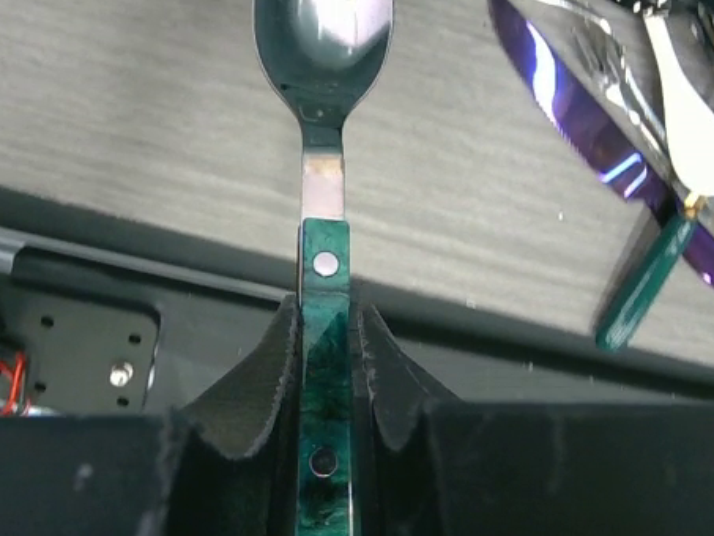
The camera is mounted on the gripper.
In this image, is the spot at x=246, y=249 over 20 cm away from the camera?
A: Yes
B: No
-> A: Yes
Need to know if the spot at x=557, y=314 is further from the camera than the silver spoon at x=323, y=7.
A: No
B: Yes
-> B: Yes
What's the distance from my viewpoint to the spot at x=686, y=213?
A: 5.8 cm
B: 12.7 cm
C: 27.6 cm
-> C: 27.6 cm
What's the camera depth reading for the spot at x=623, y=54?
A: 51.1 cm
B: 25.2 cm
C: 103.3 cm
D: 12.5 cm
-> B: 25.2 cm
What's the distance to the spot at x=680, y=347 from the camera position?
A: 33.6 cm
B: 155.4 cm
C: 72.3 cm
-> A: 33.6 cm
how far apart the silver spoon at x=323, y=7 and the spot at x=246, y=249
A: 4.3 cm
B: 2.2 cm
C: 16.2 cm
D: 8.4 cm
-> C: 16.2 cm
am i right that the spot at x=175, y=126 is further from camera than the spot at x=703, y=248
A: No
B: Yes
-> A: No
